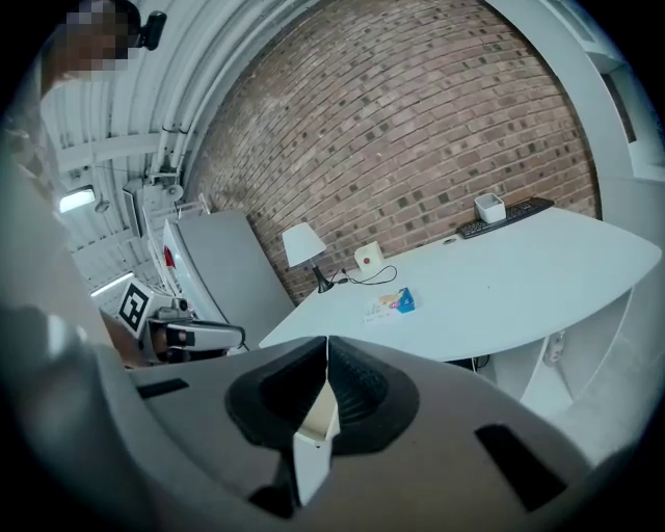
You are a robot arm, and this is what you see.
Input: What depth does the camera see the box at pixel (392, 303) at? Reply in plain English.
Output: The depth of the box at pixel (392, 303) is 385 mm.
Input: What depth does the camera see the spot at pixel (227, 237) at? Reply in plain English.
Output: The depth of the spot at pixel (227, 237) is 930 mm.
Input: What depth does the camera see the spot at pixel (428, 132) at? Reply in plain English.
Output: The depth of the spot at pixel (428, 132) is 499 mm.
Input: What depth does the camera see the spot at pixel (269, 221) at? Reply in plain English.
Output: The depth of the spot at pixel (269, 221) is 1086 mm.
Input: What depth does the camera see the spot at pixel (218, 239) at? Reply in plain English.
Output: The depth of the spot at pixel (218, 239) is 876 mm.
